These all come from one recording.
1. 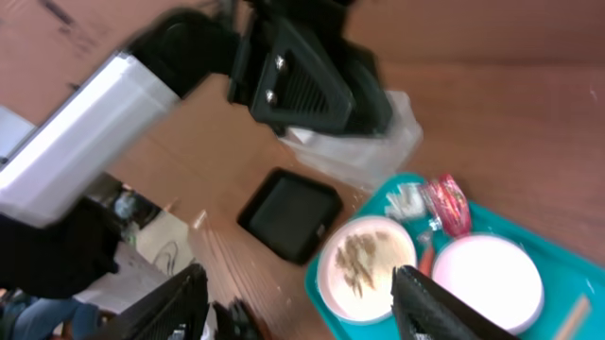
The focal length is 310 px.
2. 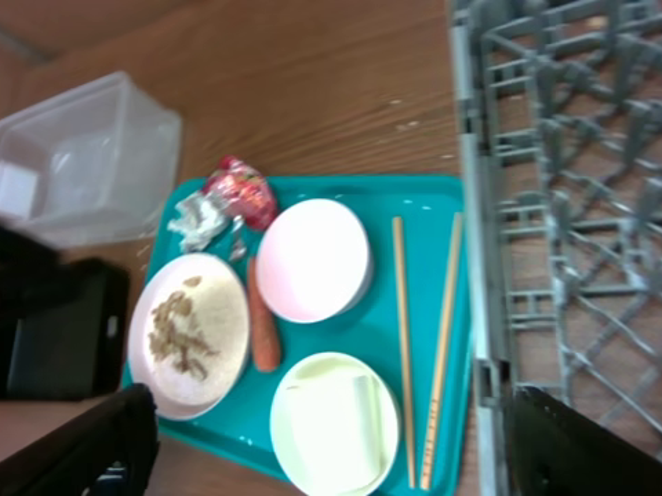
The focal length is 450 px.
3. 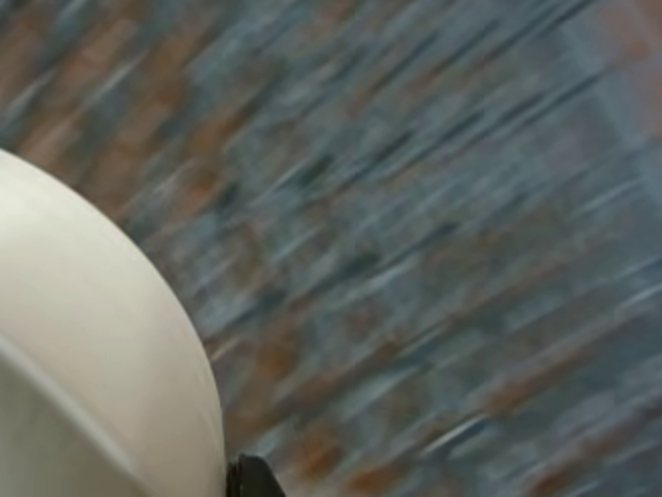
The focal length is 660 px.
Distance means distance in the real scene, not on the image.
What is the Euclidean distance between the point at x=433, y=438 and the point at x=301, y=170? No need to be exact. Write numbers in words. seventeen centimetres
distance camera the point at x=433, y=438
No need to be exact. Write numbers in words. thirty-seven centimetres
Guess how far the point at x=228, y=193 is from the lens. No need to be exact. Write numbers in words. thirty-six centimetres
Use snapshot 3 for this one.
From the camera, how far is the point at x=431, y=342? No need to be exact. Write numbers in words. thirty-nine centimetres
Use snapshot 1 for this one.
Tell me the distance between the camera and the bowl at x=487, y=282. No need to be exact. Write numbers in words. forty centimetres
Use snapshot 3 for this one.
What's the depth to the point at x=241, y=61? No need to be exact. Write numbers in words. thirty-eight centimetres
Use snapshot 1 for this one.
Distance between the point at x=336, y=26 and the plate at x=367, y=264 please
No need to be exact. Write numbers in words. forty-three centimetres
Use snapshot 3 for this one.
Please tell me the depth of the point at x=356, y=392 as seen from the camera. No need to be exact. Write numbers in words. thirty-six centimetres
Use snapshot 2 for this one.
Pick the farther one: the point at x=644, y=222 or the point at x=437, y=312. the point at x=437, y=312
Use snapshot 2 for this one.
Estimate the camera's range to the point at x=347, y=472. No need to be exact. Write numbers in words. thirty-six centimetres
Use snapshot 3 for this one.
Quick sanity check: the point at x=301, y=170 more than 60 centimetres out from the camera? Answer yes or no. no
